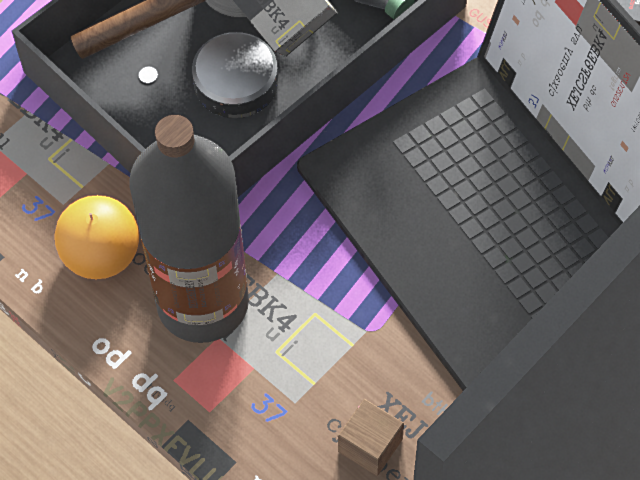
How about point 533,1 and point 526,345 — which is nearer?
point 526,345

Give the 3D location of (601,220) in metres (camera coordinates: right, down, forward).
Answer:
(0.271, -0.019, 1.676)

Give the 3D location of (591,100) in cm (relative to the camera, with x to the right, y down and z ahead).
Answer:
(25.4, -13.0, 163.0)

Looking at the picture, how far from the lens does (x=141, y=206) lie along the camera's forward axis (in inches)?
56.45

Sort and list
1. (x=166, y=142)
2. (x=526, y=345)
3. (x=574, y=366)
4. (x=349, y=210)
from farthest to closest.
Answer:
(x=349, y=210) > (x=166, y=142) > (x=574, y=366) > (x=526, y=345)

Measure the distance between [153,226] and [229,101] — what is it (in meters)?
0.303

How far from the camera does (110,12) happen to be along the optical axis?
1806mm

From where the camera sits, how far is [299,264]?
5.483 ft

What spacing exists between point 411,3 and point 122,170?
1.116 ft

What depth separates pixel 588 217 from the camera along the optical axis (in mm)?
1676

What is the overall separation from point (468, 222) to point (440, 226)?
0.089ft

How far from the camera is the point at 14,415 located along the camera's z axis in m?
2.520

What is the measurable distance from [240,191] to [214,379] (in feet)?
0.644

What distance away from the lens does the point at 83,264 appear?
1618 mm

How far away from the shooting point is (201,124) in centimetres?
174.2

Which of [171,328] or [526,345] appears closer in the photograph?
[526,345]

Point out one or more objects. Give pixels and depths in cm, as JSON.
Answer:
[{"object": "laptop", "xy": [494, 175], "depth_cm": 169.9}, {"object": "block", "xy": [370, 437], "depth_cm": 154.4}]

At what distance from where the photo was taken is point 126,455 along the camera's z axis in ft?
8.166
